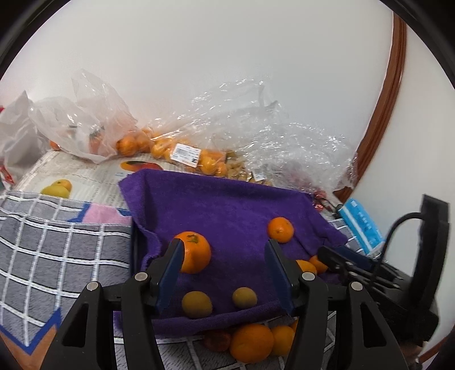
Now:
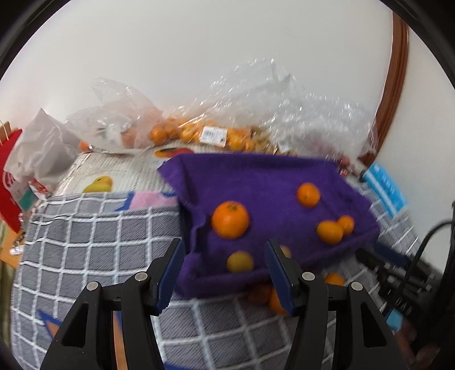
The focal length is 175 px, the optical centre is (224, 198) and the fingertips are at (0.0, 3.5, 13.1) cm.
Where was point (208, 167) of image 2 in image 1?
[174, 188]
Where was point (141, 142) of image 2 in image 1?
[105, 149]
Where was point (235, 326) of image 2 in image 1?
out of view
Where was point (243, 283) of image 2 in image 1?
[199, 329]
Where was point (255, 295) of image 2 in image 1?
[212, 341]
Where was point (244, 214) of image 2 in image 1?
[206, 247]
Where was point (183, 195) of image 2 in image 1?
[140, 217]
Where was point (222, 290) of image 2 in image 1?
[175, 332]
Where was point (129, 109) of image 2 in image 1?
[100, 109]
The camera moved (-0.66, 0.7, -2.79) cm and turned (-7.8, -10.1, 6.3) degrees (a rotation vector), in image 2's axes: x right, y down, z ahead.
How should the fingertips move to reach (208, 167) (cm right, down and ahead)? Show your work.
Match in image 1: (174, 188)
Lens distortion: small
Without the rotation = (174, 188) rotated by (7.8, 10.1, -6.3) degrees = (204, 168)
Parallax in x = 204 - 208 = -4 px, too small to triangulate
Depth by eye ≈ 27.9 cm
Right of the camera = (x - centre x) * depth / focal length = (208 - 224) * 27.9 / 175 = -2.6 cm
Down from the camera = (y - centre y) * depth / focal length = (167 - 198) * 27.9 / 175 = -4.9 cm
From the fingertips = (right, down, depth) - fingertips = (-2.6, -4.9, 27.9) - (0.0, 3.5, 13.1) = (-2.6, -8.4, 14.8) cm
Between the fingers? no
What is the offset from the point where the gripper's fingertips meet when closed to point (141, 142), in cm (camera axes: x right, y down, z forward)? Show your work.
Match in image 1: (105, 149)
Lens distortion: too large to triangulate
Depth by eye ≈ 24.2 cm
Right of the camera ≈ -13.0 cm
Down from the camera ≈ -8.7 cm
From the fingertips = (right, down, depth) - fingertips = (-13.0, -8.7, 24.2) - (0.0, 3.5, 13.1) = (-13.0, -12.2, 11.1) cm
Between the fingers? no
